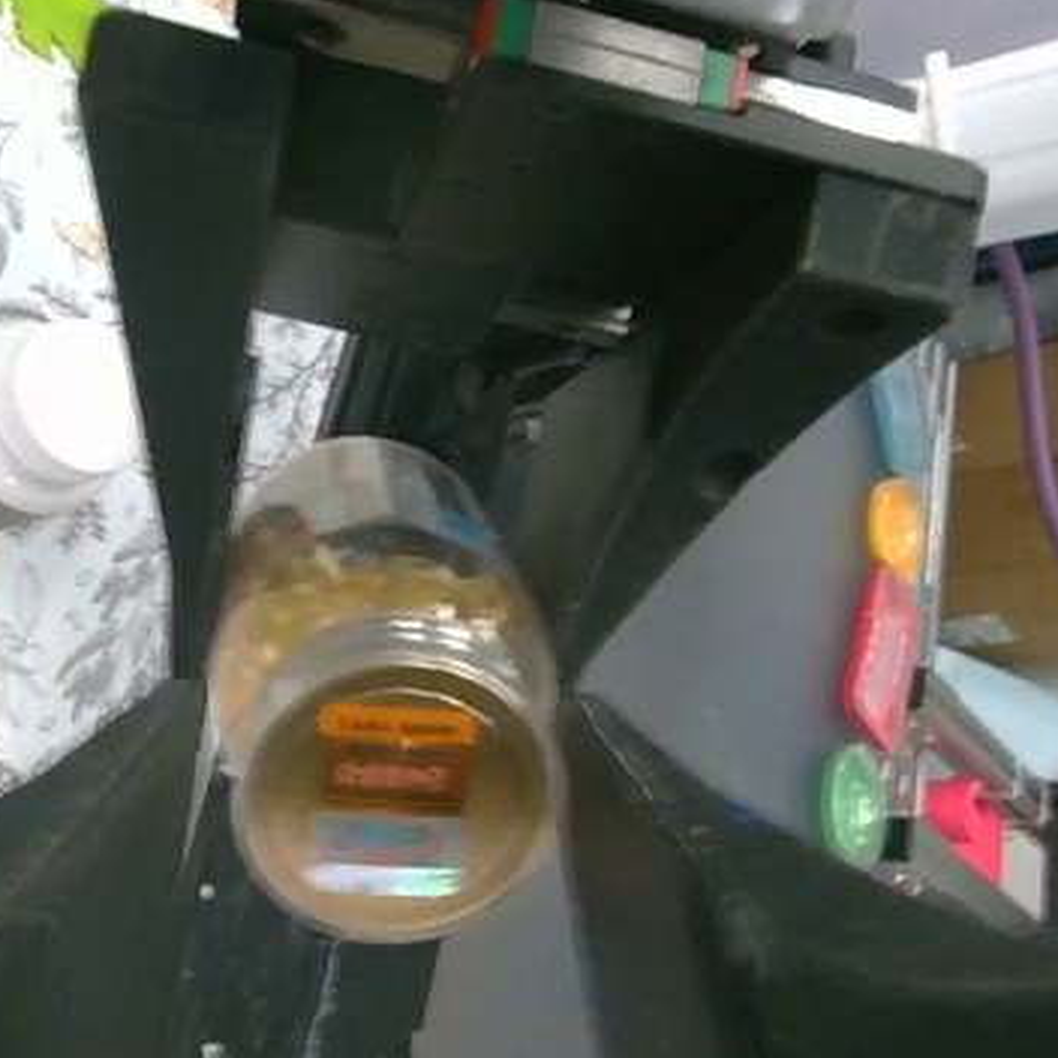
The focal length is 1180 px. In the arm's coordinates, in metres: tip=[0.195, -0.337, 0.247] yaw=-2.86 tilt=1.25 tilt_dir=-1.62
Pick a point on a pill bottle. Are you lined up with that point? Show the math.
Pill bottle: pixel (383, 650)
Going straight down, the gripper lands at: (377, 712)
Gap right in the image ≈ -0.007 m
Gap up in the image ≈ 0.006 m
Image right, in the arm's axes = (cos(yaw), sin(yaw)) = (cos(-2.86), sin(-2.86)) = (-0.961, -0.278)
Image up, in the arm's axes = (-sin(yaw), cos(yaw)) = (0.278, -0.961)
Move = gap right · image right + gap up · image up = -0.007 · (-0.961, -0.278) + 0.006 · (0.278, -0.961) = (0.008, -0.004) m
Target = tip + move = (0.195, -0.337) + (0.008, -0.004) = (0.203, -0.341) m
Length of the move = √(0.008² + (-0.004)²) = 0.009 m
Lined up (within 0.02 m)? 0.009 < 0.02, so yes
